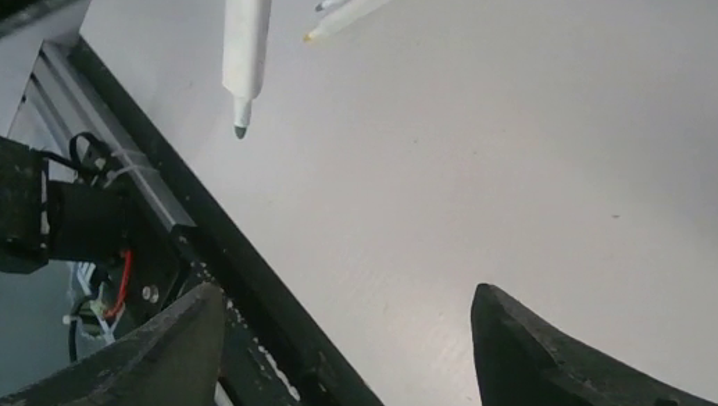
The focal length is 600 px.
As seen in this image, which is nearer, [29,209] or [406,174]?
[406,174]

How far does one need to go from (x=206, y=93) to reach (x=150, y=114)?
3.07 inches

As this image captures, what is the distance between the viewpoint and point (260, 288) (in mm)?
396

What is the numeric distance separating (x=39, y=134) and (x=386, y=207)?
482 millimetres

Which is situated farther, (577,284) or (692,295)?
(577,284)

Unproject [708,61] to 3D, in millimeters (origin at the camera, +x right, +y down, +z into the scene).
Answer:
(137, -55, 236)

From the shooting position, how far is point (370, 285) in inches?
12.97

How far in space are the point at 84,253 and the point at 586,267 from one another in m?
0.372

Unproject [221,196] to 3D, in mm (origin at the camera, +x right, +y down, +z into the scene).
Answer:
(-99, -4, 429)

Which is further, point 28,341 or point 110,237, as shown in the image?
point 28,341

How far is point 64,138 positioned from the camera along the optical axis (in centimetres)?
59.6

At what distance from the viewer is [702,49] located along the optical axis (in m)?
0.238

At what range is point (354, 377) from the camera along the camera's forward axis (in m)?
0.331

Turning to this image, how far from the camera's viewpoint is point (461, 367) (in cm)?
28.6

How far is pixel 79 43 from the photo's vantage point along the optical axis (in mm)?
631

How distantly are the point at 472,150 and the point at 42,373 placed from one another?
49.9 centimetres

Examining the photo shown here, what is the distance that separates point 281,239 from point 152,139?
19.3 centimetres

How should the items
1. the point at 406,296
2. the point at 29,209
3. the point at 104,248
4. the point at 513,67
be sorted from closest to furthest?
the point at 513,67 → the point at 406,296 → the point at 29,209 → the point at 104,248

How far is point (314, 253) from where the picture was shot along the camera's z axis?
36.1 cm

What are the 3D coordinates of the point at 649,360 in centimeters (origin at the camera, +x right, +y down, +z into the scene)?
(11.4, 6.2, 23.3)

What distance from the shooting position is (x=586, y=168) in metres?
0.261

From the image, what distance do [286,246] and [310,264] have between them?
0.080 ft

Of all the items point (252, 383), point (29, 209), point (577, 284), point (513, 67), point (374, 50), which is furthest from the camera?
point (29, 209)
